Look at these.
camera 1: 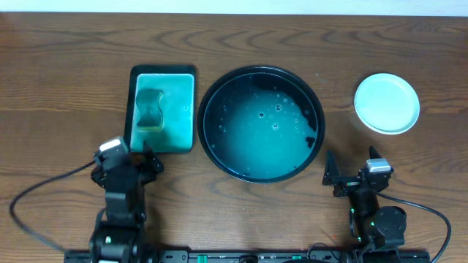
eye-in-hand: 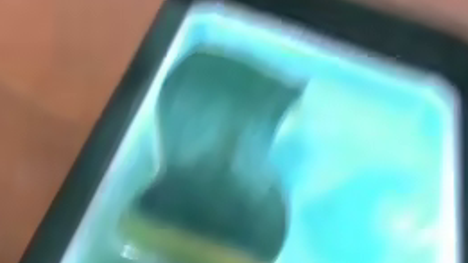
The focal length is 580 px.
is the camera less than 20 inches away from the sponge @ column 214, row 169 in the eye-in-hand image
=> Yes
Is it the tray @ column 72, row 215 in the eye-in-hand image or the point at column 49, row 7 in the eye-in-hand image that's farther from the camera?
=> point at column 49, row 7 in the eye-in-hand image
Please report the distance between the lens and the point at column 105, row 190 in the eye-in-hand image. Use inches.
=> 10.5
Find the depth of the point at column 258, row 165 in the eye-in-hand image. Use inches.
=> 10.9
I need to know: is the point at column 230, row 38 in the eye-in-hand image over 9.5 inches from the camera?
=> Yes
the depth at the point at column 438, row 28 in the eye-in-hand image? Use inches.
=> 14.4
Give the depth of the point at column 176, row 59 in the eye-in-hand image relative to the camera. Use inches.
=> 13.3
